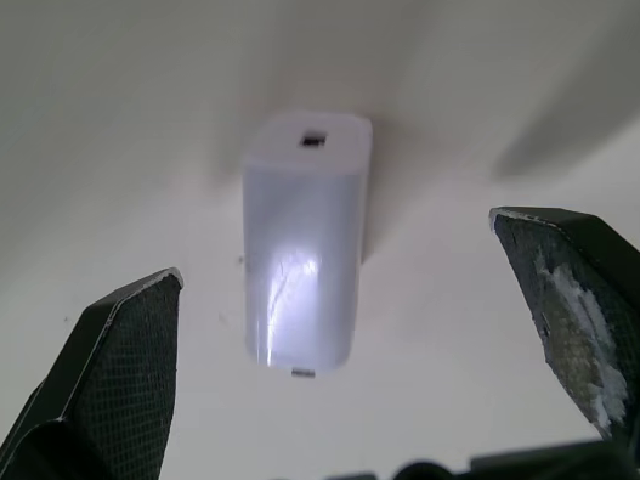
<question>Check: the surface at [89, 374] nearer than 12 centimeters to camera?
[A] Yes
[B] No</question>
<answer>[A]</answer>
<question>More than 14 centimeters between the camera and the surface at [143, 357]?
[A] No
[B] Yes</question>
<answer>[A]</answer>
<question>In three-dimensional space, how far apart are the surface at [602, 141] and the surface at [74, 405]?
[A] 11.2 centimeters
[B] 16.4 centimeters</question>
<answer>[A]</answer>
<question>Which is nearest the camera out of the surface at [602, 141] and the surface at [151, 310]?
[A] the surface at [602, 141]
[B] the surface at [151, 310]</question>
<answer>[B]</answer>
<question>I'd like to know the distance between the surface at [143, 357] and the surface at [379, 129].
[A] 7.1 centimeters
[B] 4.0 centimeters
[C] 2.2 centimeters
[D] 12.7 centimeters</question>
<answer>[A]</answer>
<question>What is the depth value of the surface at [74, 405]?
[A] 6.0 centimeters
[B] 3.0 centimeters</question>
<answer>[A]</answer>
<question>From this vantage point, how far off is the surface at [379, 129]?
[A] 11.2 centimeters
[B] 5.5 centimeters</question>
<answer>[A]</answer>
